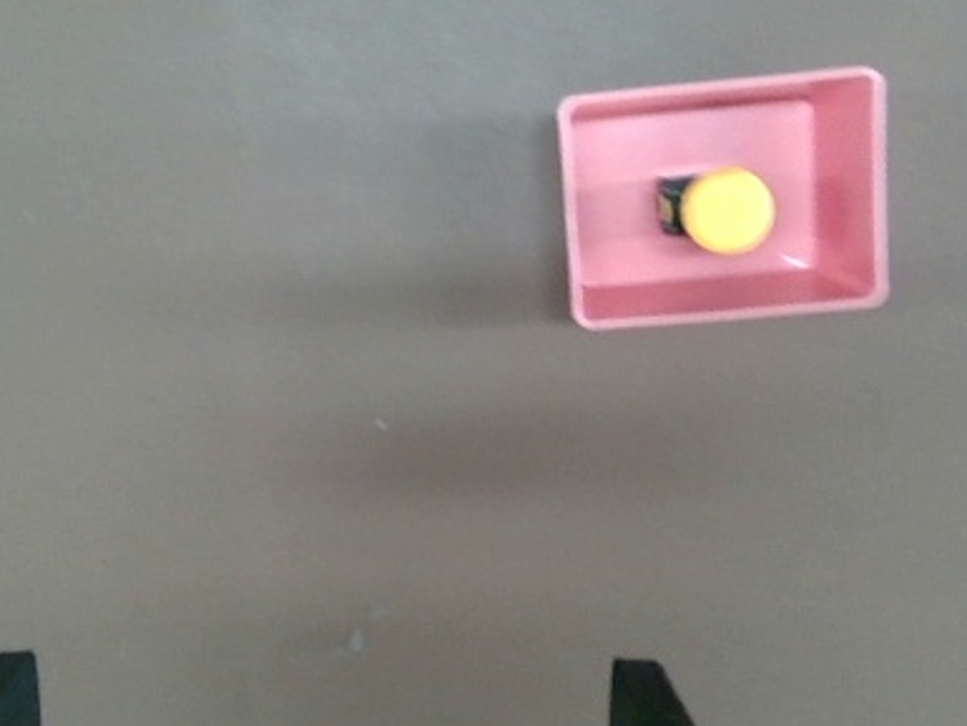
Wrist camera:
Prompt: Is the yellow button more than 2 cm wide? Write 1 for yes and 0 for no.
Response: 1

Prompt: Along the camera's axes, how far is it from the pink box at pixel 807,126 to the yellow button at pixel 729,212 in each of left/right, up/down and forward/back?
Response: left: 6.4 cm / down: 5.3 cm / back: 6.7 cm

